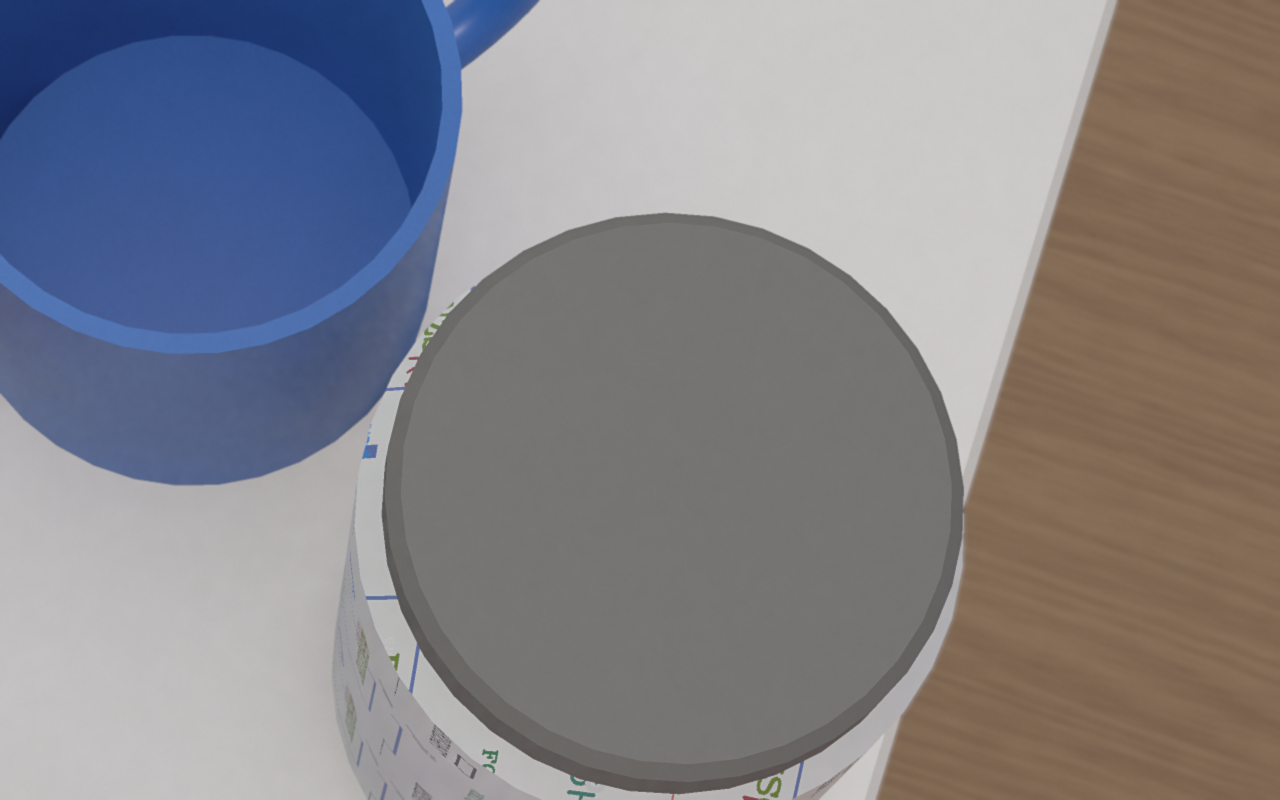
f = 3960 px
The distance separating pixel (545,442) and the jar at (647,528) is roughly 17 mm.
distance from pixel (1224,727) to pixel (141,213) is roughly 833 mm
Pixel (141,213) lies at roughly 663 mm from the camera.
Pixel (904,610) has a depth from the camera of 518 mm.
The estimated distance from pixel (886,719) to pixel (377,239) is 169 mm.
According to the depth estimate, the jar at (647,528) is 517 mm from the camera.
